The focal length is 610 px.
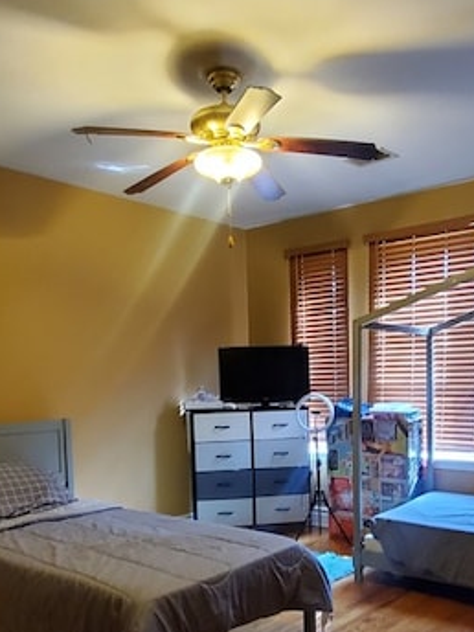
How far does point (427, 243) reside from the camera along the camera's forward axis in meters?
4.59

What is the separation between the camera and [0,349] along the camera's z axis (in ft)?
13.7

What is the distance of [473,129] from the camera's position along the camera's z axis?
11.7 ft

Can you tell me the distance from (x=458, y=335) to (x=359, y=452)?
133cm

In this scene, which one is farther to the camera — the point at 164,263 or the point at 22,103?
the point at 164,263

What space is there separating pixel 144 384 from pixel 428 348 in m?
2.24

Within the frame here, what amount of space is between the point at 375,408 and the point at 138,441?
74.8 inches

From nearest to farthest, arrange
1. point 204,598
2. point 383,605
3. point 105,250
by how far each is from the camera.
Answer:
point 204,598 < point 383,605 < point 105,250

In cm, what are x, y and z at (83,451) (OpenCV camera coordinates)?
(-110, 103, 452)

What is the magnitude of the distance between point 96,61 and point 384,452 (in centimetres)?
289

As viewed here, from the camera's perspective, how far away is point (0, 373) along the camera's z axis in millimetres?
4140

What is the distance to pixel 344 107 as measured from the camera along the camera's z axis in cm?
334

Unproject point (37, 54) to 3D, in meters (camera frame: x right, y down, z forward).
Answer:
(-0.80, -1.04, 2.87)

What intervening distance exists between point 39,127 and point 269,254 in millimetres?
2473

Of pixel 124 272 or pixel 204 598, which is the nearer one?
pixel 204 598

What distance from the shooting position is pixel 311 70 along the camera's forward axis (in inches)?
117

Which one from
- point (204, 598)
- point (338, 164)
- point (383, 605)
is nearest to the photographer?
point (204, 598)

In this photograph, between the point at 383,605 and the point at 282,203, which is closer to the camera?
the point at 383,605

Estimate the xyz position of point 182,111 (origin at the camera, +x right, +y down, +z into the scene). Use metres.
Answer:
(-0.25, -1.01, 3.43)

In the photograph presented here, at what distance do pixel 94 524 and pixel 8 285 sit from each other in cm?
178

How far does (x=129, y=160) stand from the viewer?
4.16 m

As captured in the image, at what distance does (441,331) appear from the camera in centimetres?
436

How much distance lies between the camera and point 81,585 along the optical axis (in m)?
2.32
